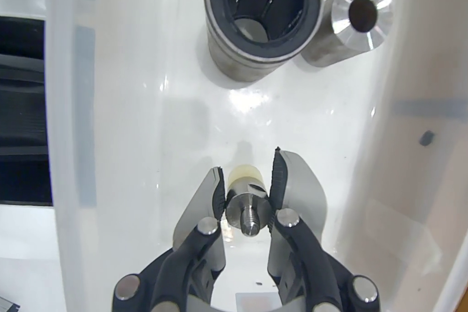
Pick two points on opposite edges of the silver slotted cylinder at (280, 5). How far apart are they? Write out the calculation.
True size ≈ 5.0 cm
Endpoints: (205, 13), (322, 2)
Apparent size = √((322 − 205)² + (13 − 2)²) = 118 px
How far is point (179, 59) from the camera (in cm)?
15.1
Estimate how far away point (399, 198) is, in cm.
15.5
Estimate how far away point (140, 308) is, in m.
0.066
